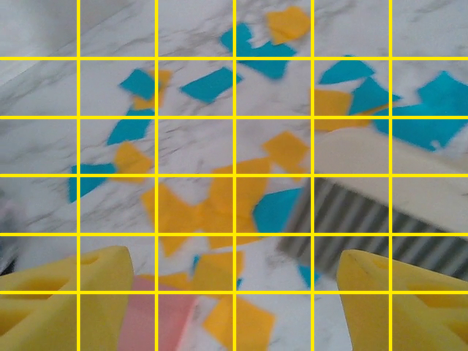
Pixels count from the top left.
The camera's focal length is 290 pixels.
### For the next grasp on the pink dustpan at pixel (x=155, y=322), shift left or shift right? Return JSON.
{"result": "left"}

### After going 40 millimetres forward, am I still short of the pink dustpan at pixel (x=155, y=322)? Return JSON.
{"result": true}

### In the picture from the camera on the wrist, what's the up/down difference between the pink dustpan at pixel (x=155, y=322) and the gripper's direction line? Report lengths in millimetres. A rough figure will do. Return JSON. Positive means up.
{"up_mm": -179}

